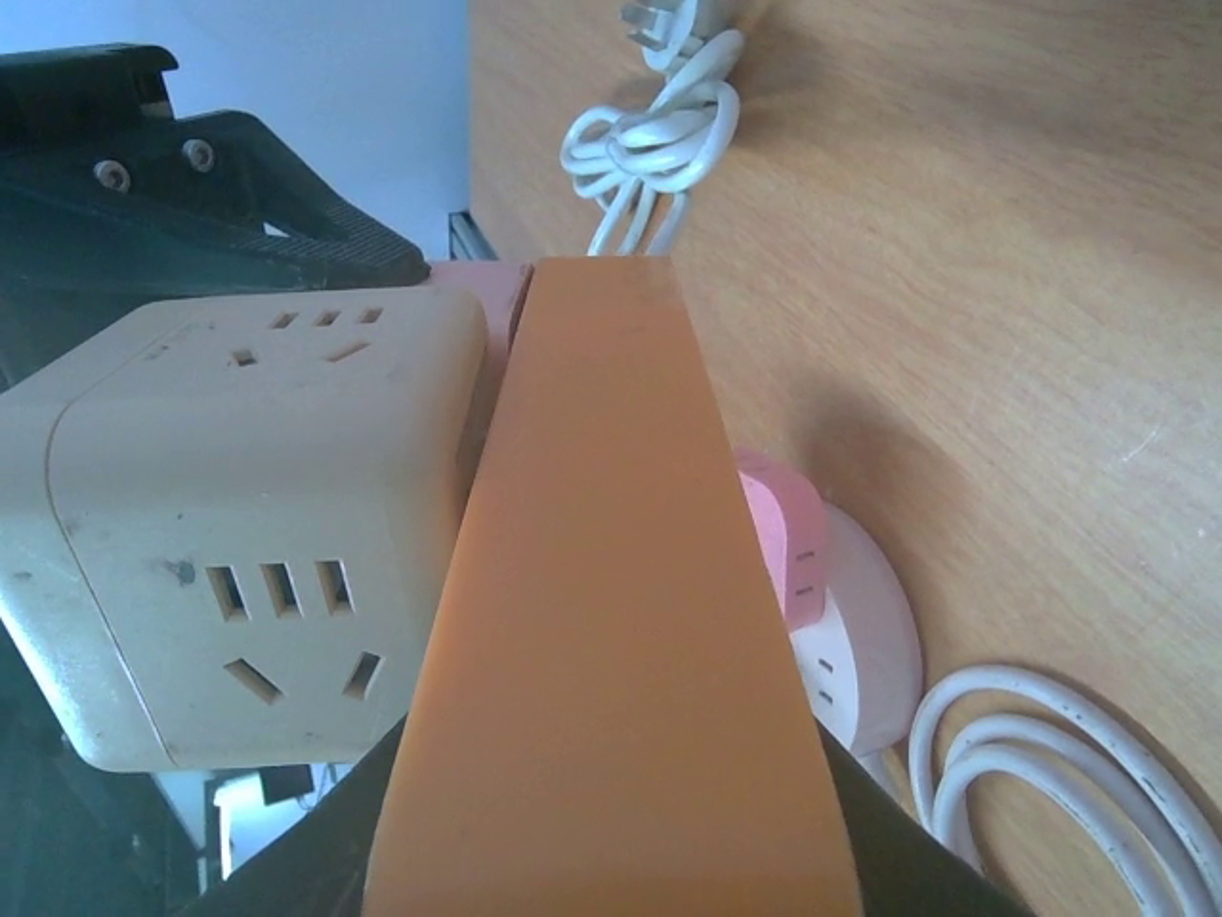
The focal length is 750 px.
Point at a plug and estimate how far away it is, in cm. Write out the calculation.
Pixel: (673, 27)
Edge pixels: (631, 36), (715, 36)
Apparent size = 715 - 631 = 84 px
Physical size ≈ 3.2 cm
Depth = focal length · physical size / apparent size = 750 · 3.2 / 84 = 28.6 cm
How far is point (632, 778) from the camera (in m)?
0.065
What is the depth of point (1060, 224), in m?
0.183
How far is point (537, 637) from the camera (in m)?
0.078
